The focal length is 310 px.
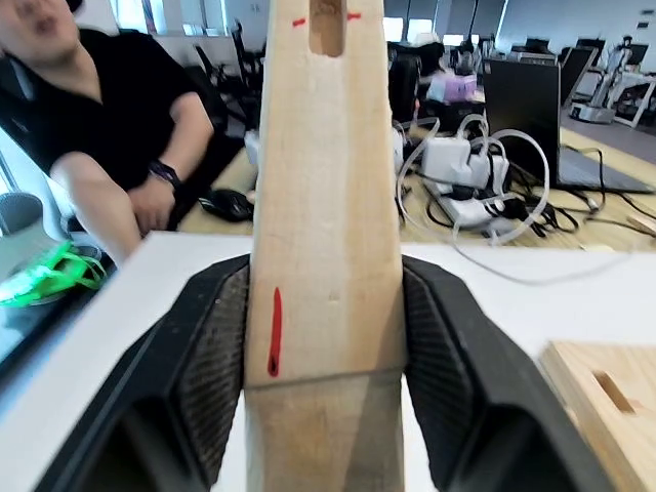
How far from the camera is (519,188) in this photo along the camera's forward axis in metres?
0.633

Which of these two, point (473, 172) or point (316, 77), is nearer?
point (316, 77)

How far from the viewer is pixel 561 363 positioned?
26.4 cm

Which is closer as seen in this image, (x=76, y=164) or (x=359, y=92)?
(x=359, y=92)

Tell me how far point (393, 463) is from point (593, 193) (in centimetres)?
79.3

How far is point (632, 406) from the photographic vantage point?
9.16 inches

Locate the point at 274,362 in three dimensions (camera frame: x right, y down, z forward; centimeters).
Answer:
(-1.2, 2.6, 7.4)

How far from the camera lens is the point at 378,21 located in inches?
3.98

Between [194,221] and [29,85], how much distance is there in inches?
21.50

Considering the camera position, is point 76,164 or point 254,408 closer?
point 254,408

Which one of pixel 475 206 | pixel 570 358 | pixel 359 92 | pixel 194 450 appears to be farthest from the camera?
pixel 475 206

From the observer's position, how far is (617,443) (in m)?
0.210

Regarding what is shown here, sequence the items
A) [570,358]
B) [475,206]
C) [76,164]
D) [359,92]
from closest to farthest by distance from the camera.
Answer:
1. [359,92]
2. [570,358]
3. [475,206]
4. [76,164]

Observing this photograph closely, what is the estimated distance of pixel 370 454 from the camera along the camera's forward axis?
74 mm

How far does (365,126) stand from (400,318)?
0.056 m

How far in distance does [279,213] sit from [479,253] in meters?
0.421

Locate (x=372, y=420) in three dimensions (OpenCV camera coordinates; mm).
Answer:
(11, 40, 75)

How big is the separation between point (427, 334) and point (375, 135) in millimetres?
58

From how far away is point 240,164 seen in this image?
0.700 metres

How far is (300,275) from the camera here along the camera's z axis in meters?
0.079

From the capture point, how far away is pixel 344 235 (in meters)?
0.083

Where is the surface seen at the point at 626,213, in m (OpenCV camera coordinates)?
(0.547, -0.071, 0.562)

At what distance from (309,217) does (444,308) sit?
4.1cm
